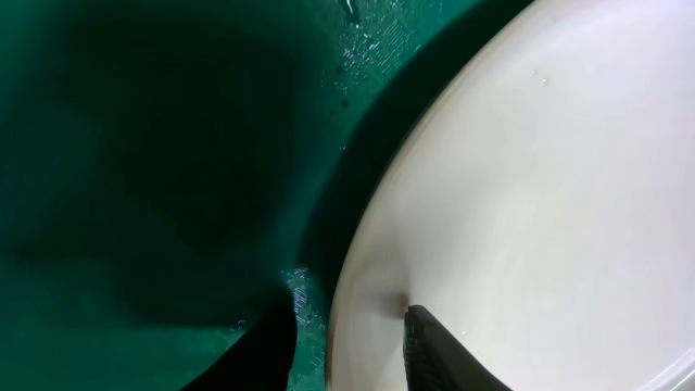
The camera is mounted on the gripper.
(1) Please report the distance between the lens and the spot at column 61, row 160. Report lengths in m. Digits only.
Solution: 0.073
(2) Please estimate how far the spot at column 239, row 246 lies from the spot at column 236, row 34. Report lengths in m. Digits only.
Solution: 0.048
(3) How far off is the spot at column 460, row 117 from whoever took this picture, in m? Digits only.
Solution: 0.081
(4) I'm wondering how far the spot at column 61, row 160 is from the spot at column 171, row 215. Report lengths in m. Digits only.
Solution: 0.024
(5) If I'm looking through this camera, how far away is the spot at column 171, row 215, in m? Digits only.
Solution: 0.081
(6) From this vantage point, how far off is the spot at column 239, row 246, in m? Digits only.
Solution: 0.088
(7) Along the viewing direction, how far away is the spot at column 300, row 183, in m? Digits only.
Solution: 0.083
